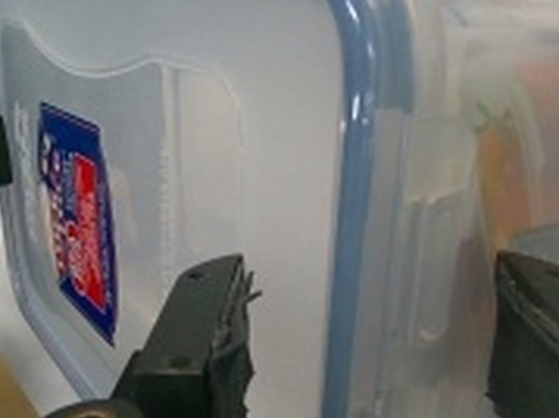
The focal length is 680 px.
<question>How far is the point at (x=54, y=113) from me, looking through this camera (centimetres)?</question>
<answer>approx. 21.8 centimetres</answer>
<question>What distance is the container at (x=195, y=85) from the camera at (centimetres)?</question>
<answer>approx. 13.8 centimetres</answer>
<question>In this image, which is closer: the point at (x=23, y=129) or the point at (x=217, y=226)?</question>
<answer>the point at (x=217, y=226)</answer>
